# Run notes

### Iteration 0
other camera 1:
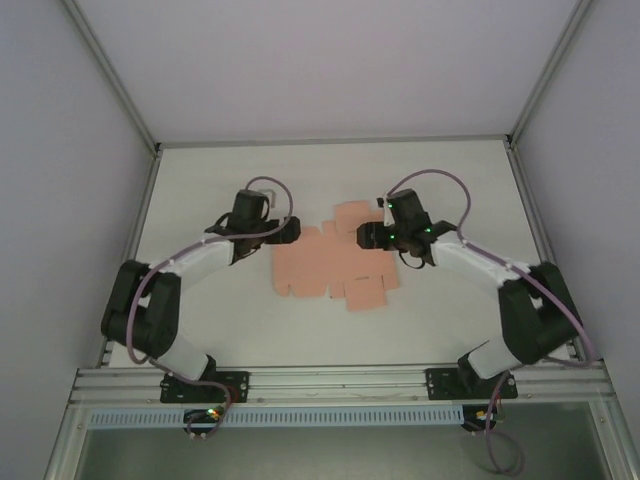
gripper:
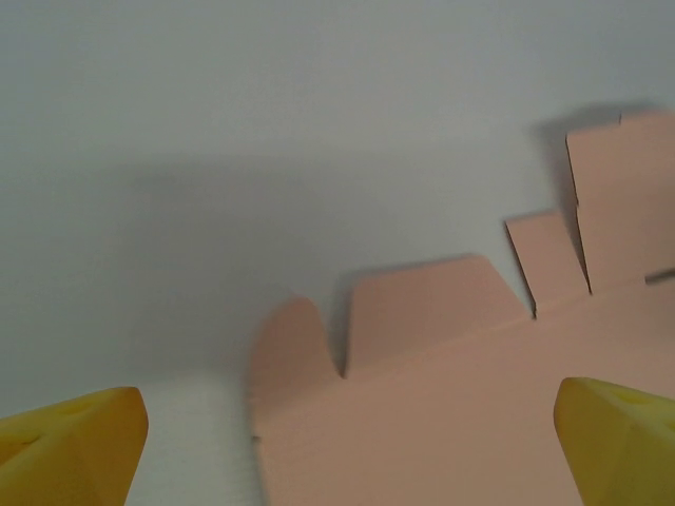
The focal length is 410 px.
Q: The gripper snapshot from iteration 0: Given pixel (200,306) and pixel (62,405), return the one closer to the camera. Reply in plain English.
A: Pixel (62,405) sits closer.

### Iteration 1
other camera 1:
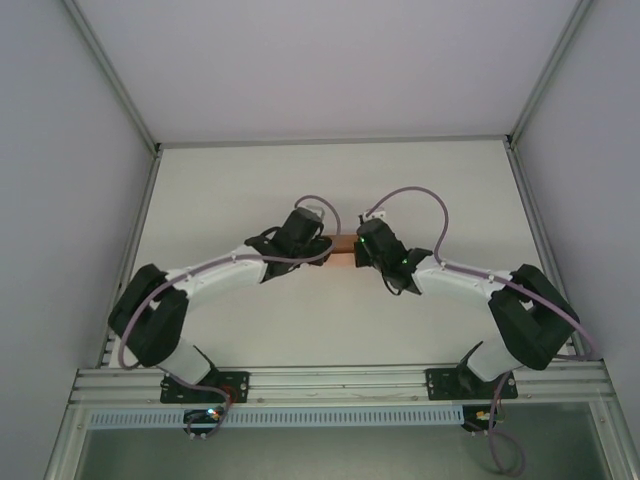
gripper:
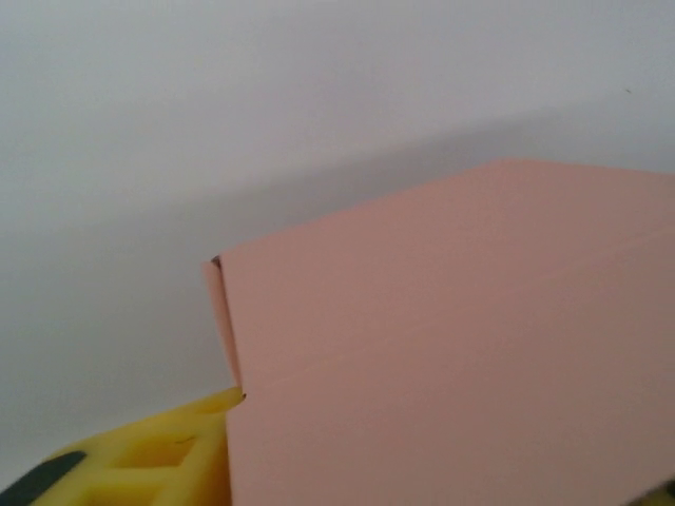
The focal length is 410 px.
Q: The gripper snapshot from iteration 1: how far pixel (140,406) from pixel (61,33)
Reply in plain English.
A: Just about 18.7 cm.
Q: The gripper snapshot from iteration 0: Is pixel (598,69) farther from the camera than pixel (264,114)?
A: yep
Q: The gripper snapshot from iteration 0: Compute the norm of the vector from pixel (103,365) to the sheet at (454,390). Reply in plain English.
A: About 14.4 cm.
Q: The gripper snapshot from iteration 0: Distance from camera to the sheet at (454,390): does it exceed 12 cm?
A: yep
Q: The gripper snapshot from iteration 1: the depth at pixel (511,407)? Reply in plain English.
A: Approximately 6.0 cm.
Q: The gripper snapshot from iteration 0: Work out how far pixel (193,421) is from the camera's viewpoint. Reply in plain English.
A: Roughly 15.6 cm from the viewpoint.
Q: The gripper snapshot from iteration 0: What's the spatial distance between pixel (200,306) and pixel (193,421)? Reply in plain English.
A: It comes to 4.4 cm.
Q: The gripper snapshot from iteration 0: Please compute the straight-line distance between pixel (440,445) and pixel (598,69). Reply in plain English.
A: The distance is about 24.7 cm.
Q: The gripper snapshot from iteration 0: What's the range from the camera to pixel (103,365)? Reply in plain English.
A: Close to 15.4 cm.
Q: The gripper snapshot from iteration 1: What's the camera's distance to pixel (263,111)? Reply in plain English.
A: 21.2 cm from the camera.
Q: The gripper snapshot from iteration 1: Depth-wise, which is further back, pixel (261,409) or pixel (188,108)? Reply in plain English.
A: Pixel (188,108), by depth.
